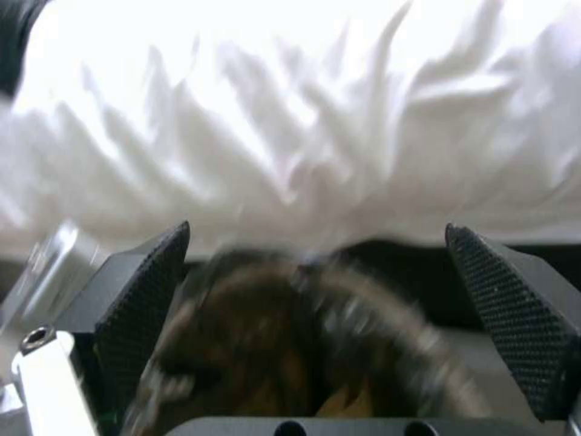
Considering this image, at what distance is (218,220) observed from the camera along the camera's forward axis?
1.357 ft

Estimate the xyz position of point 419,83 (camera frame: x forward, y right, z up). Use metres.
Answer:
(0.318, 0.139, 0.109)

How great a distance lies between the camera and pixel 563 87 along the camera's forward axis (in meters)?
0.288

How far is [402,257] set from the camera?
42.0 centimetres

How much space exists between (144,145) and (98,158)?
80 mm

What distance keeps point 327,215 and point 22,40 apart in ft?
1.469

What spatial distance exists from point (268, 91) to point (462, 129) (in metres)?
0.222

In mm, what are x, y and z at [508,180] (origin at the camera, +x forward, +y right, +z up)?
(322, 241, 31)

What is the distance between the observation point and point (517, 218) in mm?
336

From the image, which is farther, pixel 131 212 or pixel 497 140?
pixel 131 212

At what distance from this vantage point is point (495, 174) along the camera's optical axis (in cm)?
32.3

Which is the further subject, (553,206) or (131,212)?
(131,212)

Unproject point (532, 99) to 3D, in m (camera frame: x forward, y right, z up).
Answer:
(0.296, 0.247, 0.091)

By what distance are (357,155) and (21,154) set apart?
0.488 m

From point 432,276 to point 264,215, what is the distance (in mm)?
248

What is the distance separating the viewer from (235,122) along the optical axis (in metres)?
0.369

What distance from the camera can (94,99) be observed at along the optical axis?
39.8 cm

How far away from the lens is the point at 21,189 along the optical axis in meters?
0.449

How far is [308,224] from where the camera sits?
1.293ft

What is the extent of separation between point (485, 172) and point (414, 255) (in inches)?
4.91
